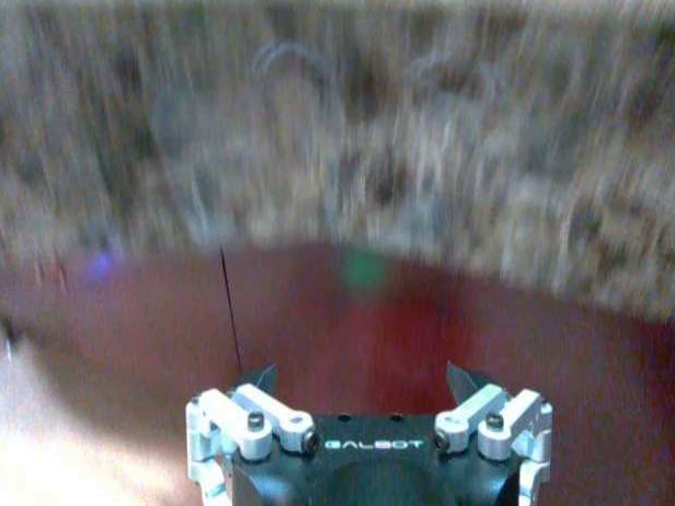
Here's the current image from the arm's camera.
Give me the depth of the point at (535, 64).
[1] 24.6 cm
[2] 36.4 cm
1
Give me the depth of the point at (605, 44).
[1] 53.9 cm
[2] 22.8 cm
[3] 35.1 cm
2
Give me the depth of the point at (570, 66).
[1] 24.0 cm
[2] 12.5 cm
1
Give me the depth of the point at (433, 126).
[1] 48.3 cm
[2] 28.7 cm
2
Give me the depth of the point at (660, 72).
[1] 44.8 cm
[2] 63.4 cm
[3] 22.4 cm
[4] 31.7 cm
3
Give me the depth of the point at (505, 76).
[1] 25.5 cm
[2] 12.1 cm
1
